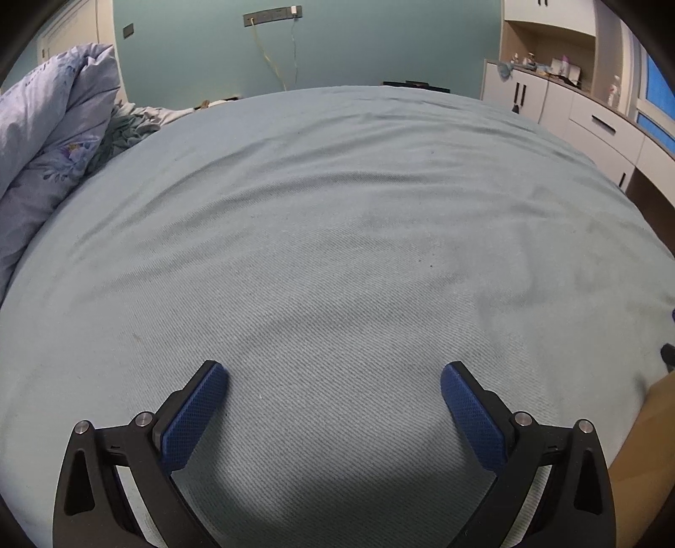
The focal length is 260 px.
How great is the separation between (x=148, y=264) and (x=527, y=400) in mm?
240

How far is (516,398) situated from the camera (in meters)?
0.090

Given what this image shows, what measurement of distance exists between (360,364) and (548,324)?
112 mm

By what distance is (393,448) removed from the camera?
83 millimetres

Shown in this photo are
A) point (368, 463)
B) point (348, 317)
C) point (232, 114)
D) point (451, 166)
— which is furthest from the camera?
point (232, 114)

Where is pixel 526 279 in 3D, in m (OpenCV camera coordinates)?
(0.121, -0.006, 0.132)

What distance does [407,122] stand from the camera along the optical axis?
318 millimetres

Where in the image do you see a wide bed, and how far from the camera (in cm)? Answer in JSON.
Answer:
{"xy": [338, 219], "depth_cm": 16.8}

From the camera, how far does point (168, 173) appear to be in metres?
0.253

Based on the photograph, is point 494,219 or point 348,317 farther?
point 494,219

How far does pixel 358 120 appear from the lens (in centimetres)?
32.1

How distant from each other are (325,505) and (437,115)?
20.62 inches

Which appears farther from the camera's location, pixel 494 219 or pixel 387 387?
pixel 494 219

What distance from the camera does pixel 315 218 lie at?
17.0 centimetres

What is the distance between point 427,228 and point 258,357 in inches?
5.06

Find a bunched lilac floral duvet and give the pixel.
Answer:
(51, 139)

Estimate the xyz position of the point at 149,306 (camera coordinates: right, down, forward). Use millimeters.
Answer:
(-111, 11, 128)

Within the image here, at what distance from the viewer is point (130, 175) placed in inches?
11.08

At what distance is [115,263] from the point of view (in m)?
0.154
